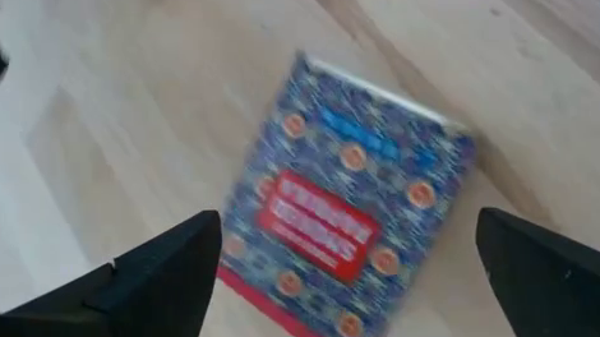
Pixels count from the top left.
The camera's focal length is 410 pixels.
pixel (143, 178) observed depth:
21.2 cm
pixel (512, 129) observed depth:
14.1 cm
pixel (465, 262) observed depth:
14.7 cm
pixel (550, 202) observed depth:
13.6 cm
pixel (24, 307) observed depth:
6.2 cm
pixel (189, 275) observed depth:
8.7 cm
